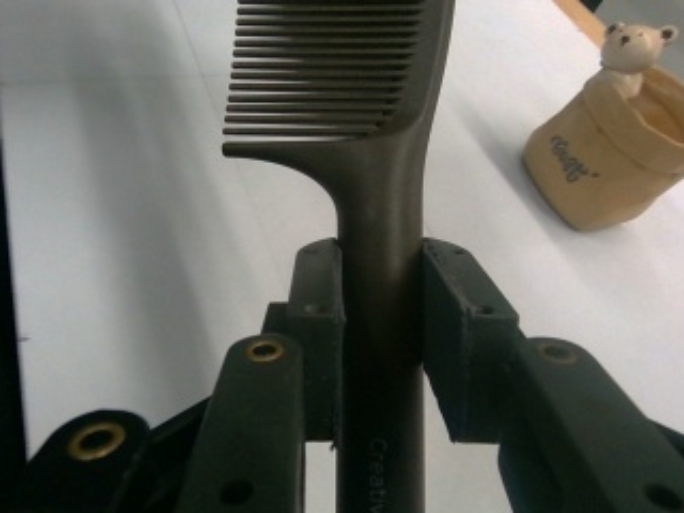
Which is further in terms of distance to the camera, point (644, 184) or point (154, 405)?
point (644, 184)

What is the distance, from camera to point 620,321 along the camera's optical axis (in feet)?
0.872

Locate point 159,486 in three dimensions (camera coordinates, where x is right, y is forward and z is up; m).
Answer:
(-0.024, 0.061, -0.030)

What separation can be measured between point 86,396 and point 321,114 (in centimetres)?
14.8

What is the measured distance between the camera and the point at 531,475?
63mm

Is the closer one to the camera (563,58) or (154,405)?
(154,405)

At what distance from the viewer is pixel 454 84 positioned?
354 mm

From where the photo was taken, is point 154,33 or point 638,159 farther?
point 154,33

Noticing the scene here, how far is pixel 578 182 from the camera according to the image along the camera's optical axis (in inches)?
10.90

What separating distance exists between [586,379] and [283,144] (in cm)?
6.4

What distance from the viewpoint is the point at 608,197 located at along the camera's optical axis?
0.271 meters

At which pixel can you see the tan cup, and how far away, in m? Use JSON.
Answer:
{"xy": [623, 137], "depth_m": 0.248}

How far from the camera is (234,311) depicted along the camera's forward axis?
20.8cm

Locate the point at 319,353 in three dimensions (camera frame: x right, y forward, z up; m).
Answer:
(-0.004, 0.073, -0.015)

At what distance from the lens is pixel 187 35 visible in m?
0.304

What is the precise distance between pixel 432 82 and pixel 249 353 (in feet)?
0.204

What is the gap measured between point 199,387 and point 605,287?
0.774 feet

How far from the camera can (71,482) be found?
0.051 m
